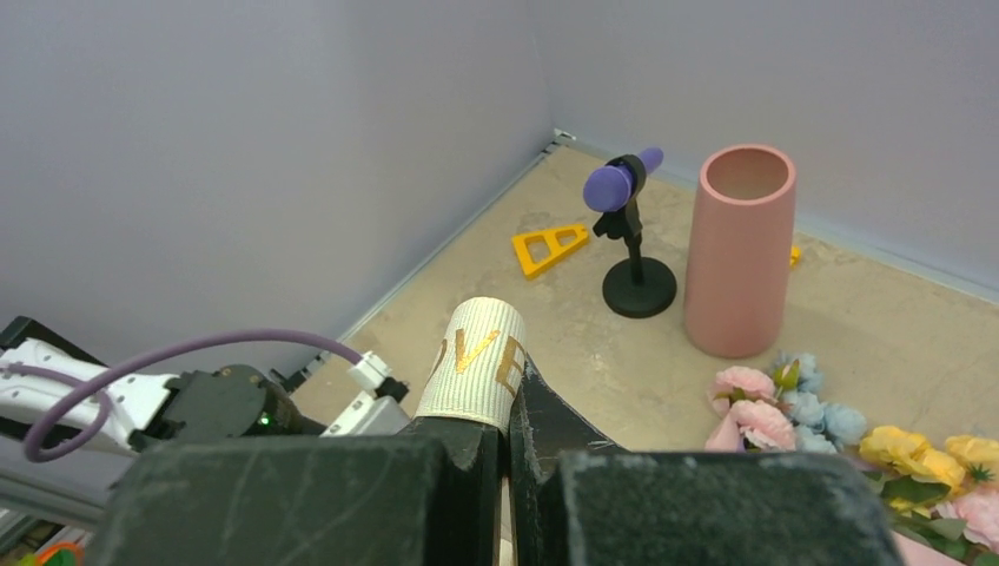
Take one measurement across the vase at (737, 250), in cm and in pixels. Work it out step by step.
True span ~ 10.1 cm
Endpoints: (689, 245), (788, 256)
Span in the image = sqrt((788 - 689)**2 + (256 - 245)**2) = 100 px
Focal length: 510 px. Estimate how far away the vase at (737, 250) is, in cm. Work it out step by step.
Distance = focal length * true span / span in the image = 510 * 10.1 / 100 = 51.5 cm
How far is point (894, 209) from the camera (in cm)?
67.3
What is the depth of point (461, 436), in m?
0.079
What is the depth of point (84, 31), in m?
0.523
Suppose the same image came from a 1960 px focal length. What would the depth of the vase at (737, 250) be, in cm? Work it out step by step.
Distance = focal length * true span / span in the image = 1960 * 10.1 / 100 = 198.0 cm
